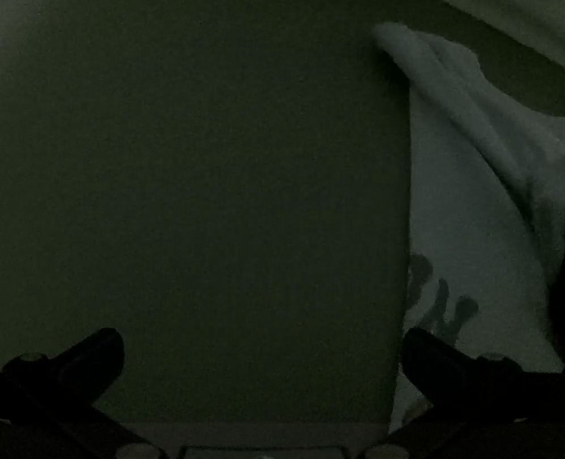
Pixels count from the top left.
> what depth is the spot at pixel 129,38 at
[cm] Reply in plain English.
Along the camera's viewing axis, the spot at pixel 129,38 is 22.9 cm out.
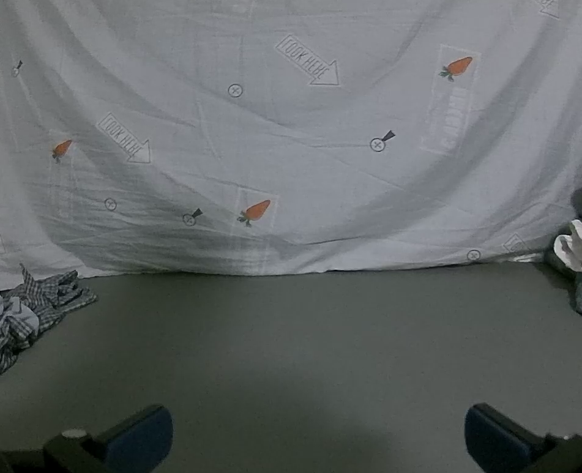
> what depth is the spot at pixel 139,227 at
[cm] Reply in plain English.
Along the camera's viewing axis, the spot at pixel 139,227 is 90.1 cm out.
